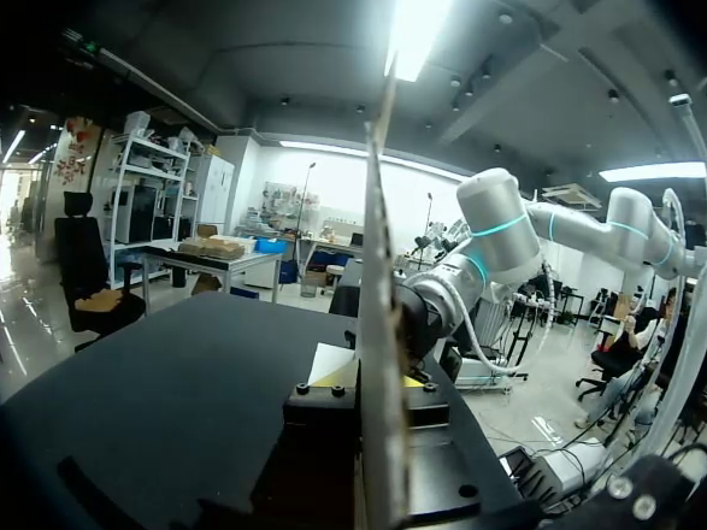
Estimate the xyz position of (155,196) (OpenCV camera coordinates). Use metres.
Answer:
(-2.363, -0.831, 2.261)

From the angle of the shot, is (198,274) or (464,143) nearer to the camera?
(198,274)

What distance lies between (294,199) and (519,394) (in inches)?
187.26

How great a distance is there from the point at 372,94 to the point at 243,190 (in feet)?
9.64

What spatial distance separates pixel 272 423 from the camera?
27.4 centimetres

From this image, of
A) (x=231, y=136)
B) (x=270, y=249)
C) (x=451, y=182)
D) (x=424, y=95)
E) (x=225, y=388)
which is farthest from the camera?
(x=451, y=182)

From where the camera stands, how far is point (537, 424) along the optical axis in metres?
1.15

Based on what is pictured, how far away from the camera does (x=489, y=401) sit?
4.882ft

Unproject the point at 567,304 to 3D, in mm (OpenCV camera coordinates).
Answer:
(4885, 851, 4203)

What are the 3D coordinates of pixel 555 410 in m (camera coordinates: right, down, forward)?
(1.618, 1.160, 1.287)

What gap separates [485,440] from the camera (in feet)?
0.89

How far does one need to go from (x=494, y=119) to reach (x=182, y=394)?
469.3 cm

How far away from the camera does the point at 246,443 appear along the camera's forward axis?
0.737 ft

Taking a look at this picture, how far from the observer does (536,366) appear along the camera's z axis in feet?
6.83

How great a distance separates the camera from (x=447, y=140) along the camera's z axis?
3953 millimetres

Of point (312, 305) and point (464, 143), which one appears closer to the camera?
point (312, 305)

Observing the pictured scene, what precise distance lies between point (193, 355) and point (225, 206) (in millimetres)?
4399

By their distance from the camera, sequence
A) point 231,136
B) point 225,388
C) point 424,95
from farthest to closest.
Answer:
point 231,136, point 424,95, point 225,388

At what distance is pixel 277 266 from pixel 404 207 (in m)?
3.23

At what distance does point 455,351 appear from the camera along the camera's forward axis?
160.8 centimetres

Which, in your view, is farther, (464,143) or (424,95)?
(464,143)

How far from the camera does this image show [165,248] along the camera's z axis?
1.27m

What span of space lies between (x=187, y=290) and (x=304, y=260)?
2267mm
